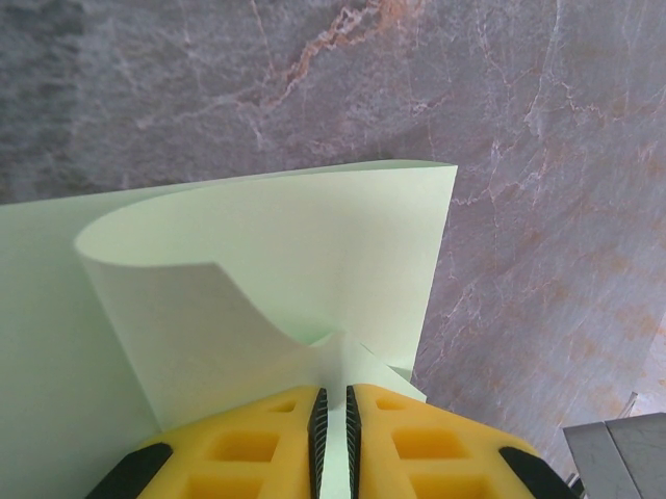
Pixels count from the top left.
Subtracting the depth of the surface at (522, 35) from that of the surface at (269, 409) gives -0.025 m.
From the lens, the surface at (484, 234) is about 0.121 m away.
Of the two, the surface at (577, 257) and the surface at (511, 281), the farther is the surface at (577, 257).
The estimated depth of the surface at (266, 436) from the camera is 0.069 m.
